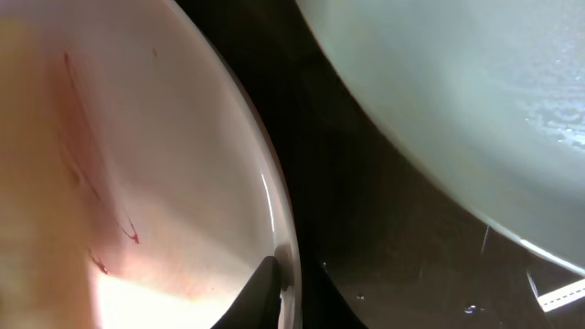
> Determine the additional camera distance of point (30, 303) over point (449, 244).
From the camera, point (30, 303) is more distant than point (449, 244) by 2.6 inches.
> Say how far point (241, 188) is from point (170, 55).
Point (241, 188) and point (170, 55) sit about 1.8 inches from each other.
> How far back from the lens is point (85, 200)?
The distance between the camera and point (85, 200) comes out to 4.8 inches.
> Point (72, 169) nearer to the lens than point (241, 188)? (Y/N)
N
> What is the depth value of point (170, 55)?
In this image, the depth of point (170, 55) is roughly 3.4 inches.
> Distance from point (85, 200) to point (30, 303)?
Point (85, 200) lies at a distance from point (30, 303) of about 2.9 inches.
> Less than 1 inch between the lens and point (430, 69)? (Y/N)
N
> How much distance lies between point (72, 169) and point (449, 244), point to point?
The distance from point (72, 169) to point (449, 244) is 5.5 inches.
